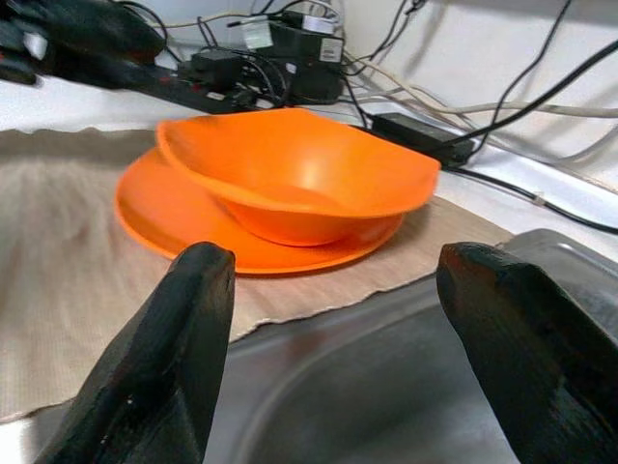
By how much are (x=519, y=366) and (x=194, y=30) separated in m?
0.777

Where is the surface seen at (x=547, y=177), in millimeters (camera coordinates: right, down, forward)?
(271, -55, 435)

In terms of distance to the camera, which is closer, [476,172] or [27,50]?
[27,50]

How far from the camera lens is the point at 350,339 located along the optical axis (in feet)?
0.690

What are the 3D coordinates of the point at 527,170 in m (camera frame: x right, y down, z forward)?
(0.258, -0.065, 0.450)

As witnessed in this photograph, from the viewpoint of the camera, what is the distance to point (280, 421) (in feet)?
0.580

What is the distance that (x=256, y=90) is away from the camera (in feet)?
1.910

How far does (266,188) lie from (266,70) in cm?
33.7

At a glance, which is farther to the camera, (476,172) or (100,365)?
(476,172)

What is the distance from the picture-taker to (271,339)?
0.638 feet

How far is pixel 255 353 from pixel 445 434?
9.45 inches

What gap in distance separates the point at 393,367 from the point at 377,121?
39.0cm

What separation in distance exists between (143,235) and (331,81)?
51.0 centimetres

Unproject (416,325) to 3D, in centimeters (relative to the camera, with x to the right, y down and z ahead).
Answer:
(6.9, 6.4, 24.7)

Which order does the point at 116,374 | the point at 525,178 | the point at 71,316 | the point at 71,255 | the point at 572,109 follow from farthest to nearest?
the point at 525,178
the point at 572,109
the point at 71,255
the point at 71,316
the point at 116,374

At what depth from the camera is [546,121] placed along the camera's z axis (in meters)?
0.428

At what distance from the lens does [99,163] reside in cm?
33.9

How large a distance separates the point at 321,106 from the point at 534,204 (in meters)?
0.381

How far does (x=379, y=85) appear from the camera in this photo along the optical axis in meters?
0.623

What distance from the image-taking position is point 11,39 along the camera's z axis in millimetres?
228

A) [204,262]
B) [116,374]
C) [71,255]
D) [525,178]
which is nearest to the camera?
[116,374]

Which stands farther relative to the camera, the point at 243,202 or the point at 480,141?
the point at 480,141

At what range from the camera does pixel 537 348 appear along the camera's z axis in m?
0.064
